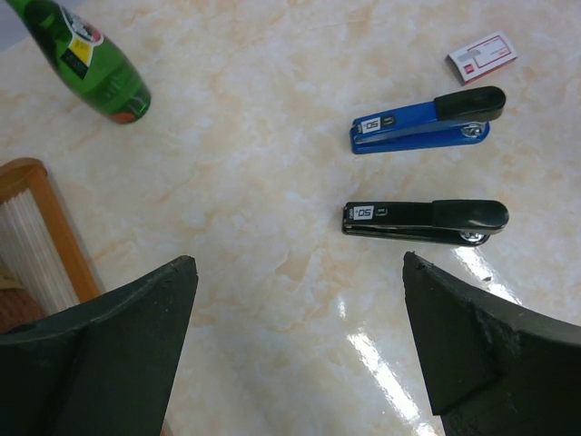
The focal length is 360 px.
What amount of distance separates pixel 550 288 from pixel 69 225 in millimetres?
528

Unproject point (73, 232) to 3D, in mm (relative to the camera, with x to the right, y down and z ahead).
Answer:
(-257, 16, 407)

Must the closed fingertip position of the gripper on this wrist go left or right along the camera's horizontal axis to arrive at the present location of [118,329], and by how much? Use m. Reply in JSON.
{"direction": "left", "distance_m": 0.045}

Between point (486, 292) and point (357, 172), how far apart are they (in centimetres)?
30.8

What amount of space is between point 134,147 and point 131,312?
14.93 inches

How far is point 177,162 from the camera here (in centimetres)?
41.7

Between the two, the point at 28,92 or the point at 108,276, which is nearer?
the point at 108,276

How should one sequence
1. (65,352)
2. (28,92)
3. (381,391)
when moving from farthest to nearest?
(28,92), (381,391), (65,352)

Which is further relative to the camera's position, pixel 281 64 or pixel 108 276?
pixel 281 64

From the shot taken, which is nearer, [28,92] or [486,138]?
[486,138]

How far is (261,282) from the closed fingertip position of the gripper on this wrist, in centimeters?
23.7

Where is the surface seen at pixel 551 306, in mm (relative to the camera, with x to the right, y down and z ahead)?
(256, 88, 350)

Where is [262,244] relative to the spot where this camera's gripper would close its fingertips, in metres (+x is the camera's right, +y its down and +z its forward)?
(-0.036, 0.009, 0.238)

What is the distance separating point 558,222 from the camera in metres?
0.367

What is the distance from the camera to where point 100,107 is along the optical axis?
388 mm

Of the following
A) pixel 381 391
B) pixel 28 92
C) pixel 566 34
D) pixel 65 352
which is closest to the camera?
pixel 65 352

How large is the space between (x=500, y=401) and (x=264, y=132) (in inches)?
14.87

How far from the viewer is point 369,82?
0.419m

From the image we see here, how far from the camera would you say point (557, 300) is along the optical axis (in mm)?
351

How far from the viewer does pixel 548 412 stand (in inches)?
2.47

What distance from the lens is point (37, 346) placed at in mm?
62

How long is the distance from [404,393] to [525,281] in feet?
0.549

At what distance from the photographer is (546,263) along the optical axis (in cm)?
36.0

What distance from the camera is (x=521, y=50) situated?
41.3cm

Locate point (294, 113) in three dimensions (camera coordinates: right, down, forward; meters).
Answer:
(-0.001, -0.123, 0.418)

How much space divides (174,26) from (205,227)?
274 millimetres

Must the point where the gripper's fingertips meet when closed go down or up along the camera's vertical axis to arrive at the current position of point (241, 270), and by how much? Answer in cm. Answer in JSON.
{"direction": "down", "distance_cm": 3.6}
